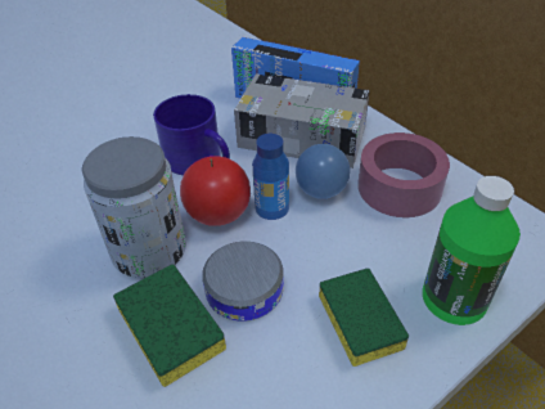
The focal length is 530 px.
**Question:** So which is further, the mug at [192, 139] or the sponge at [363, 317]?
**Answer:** the mug

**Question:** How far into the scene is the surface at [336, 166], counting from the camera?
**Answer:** 63cm

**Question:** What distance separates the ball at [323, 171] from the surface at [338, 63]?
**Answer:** 20cm

